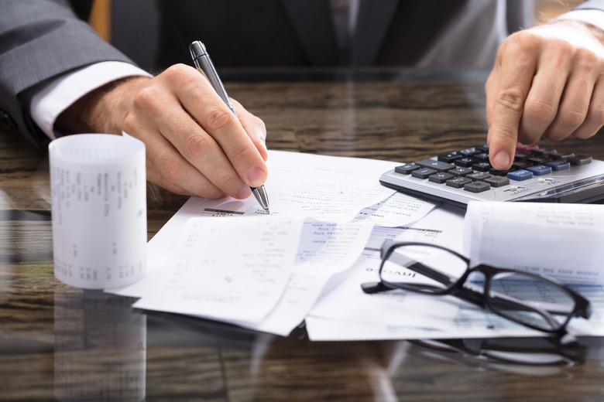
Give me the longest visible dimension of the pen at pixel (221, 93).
It comes to about 136 mm.
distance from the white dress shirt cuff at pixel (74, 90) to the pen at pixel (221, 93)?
Somewhere around 172 mm.
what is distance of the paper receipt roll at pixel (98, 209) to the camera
492 mm from the camera.
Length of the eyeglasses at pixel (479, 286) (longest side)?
Around 119 mm, longest side.
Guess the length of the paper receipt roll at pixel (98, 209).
My estimate is 83 mm.
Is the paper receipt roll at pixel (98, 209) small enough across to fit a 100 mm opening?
Yes.
